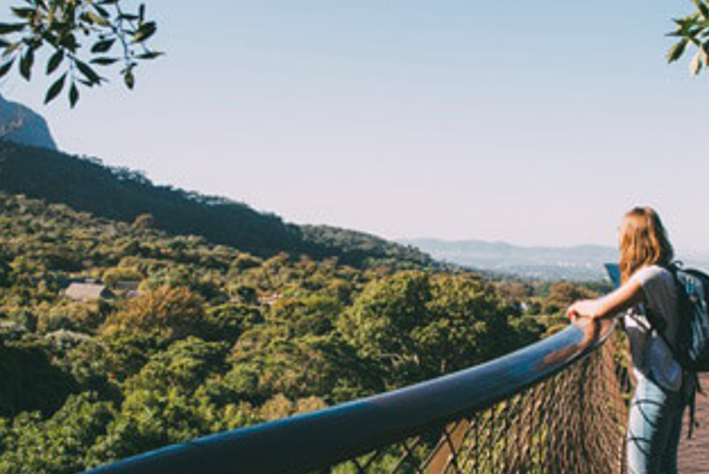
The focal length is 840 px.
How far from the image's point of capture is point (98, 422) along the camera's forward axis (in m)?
25.7

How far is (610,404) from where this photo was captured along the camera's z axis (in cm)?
592

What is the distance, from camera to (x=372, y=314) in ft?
144

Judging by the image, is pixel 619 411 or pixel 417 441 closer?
pixel 417 441

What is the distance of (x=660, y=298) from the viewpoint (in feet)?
10.5

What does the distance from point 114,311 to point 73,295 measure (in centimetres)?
450

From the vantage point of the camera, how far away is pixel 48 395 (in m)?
31.1

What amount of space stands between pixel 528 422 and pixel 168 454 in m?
1.77

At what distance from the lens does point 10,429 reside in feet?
84.7

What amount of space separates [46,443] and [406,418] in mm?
24417

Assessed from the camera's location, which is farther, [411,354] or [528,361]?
[411,354]

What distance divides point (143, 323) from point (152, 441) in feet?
76.2

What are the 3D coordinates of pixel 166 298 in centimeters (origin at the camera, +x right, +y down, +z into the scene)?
(-1035, 365, 4960)

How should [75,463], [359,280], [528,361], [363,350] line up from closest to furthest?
[528,361]
[75,463]
[363,350]
[359,280]

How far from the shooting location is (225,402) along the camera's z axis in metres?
34.7

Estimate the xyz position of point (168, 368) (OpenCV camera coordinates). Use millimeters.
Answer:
(-7984, 5914, 38292)

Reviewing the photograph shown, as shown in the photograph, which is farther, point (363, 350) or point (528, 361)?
point (363, 350)

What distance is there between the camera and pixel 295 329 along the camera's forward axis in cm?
4538

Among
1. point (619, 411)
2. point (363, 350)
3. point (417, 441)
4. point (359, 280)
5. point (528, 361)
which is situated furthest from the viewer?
point (359, 280)

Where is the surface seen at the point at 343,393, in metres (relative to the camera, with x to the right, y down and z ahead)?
(-0.40, 6.87, 36.63)

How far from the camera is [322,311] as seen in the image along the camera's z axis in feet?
159

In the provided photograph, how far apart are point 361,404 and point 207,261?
7659cm

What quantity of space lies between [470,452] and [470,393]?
1.24ft
